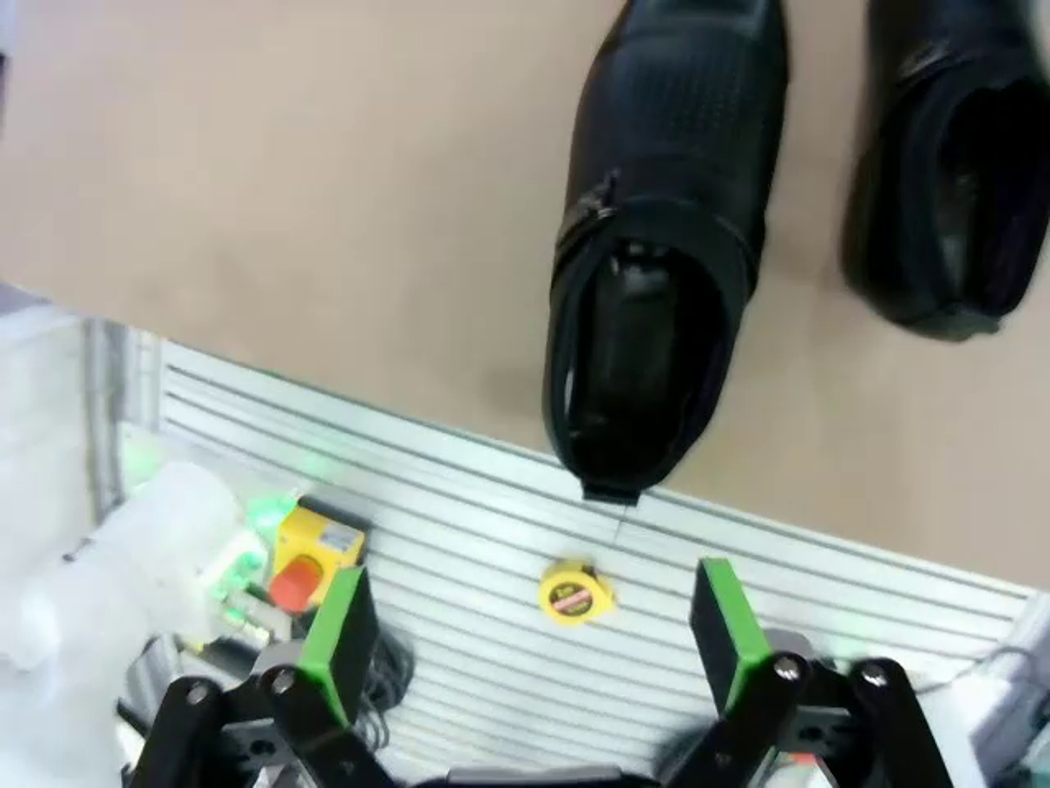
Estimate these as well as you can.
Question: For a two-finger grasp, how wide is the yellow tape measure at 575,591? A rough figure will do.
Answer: 0.06 m

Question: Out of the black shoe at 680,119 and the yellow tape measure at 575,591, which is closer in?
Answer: the black shoe

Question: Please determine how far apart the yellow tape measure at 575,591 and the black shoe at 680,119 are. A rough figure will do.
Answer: 0.41 m

